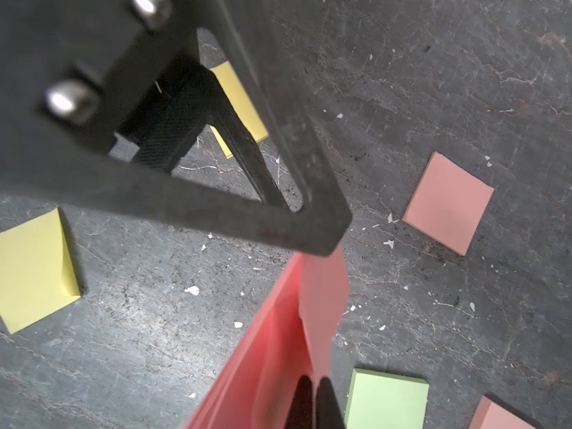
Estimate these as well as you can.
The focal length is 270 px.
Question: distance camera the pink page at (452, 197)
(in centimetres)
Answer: 29.3 centimetres

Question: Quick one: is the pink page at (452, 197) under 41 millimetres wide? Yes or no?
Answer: no

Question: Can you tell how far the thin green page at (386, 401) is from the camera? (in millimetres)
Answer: 271 millimetres

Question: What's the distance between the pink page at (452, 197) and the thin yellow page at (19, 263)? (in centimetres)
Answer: 40.7 centimetres

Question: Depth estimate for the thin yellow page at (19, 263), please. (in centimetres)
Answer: 23.5 centimetres

